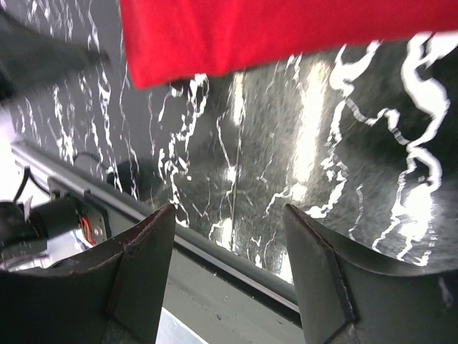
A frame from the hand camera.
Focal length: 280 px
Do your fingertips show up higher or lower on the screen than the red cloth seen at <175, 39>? lower
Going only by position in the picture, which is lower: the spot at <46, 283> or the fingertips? the spot at <46, 283>
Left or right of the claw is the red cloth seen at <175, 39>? left
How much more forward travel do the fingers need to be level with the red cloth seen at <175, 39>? 15.0 cm
